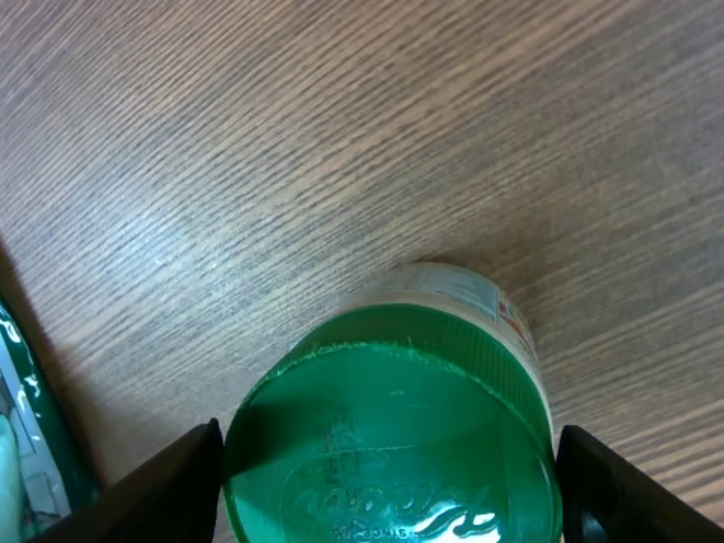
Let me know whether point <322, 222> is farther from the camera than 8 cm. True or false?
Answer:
true
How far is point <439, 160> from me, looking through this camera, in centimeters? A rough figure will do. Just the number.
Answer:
16
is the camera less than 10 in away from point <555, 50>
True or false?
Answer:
true
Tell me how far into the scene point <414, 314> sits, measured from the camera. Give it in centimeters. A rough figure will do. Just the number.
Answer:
10
